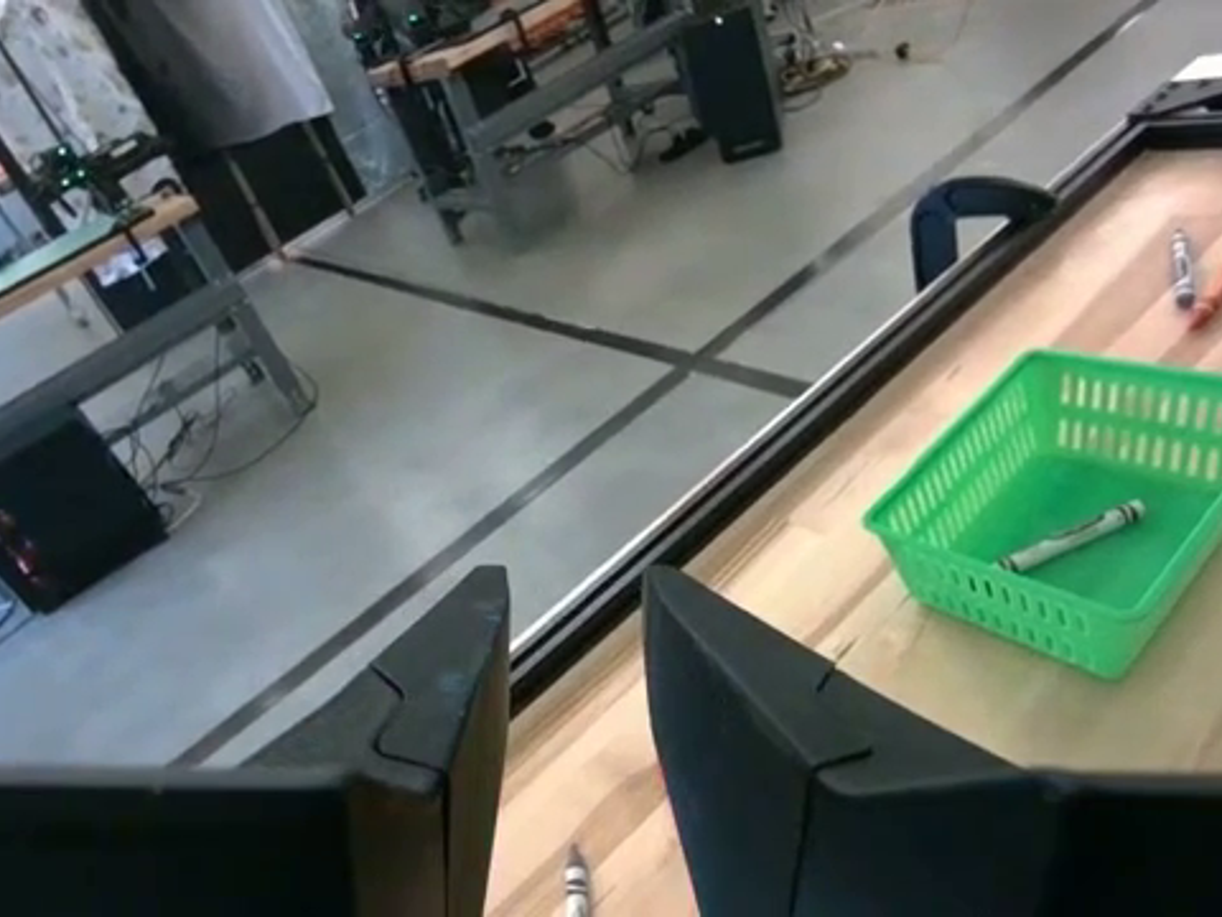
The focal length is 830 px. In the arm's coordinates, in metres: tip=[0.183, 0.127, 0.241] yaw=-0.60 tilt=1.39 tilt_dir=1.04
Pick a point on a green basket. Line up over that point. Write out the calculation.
Green basket: at (1090, 434)
Going straight down, the gripper lands: below the image
Gap right in the image ≈ 0.217 m
Gap up in the image ≈ 0.278 m
Image right, in the arm's axes = (cos(yaw), sin(yaw)) = (cos(-0.60), sin(-0.60)) = (0.825, -0.565)
Image up, in the arm's axes = (-sin(yaw), cos(yaw)) = (0.565, 0.825)
Move = gap right × image right + gap up × image up = 0.217 × (0.825, -0.565) + 0.278 × (0.565, 0.825) = (0.336, 0.107) m
New position = tip + move = (0.183, 0.127) + (0.336, 0.107) = (0.519, 0.234) m
Distance to move = √(0.336² + 0.107²) = 0.353 m
Lined up already (within 0.02 m)? 0.353 ≥ 0.02, so no
